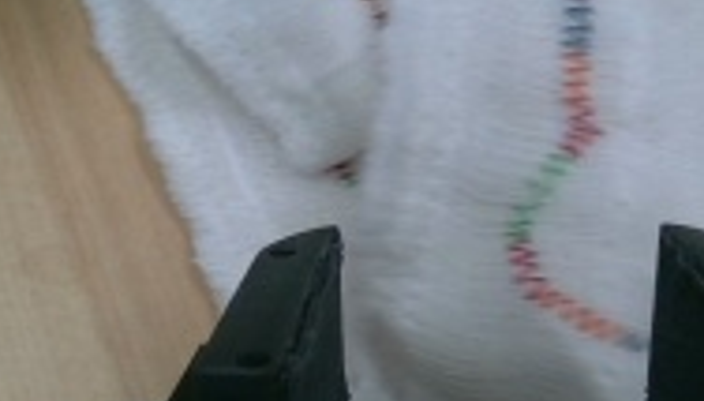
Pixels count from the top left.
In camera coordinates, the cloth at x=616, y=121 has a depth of 13.2 centimeters.
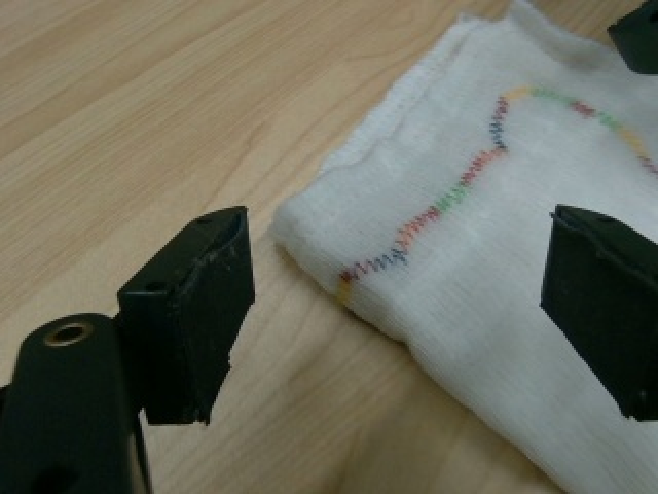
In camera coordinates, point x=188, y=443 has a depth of 12.0 centimeters.
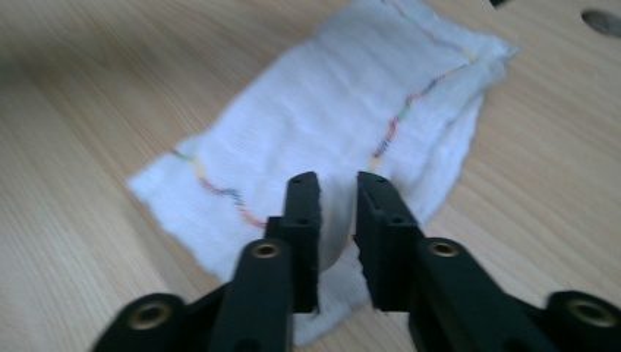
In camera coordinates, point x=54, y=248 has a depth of 15.3 centimeters.
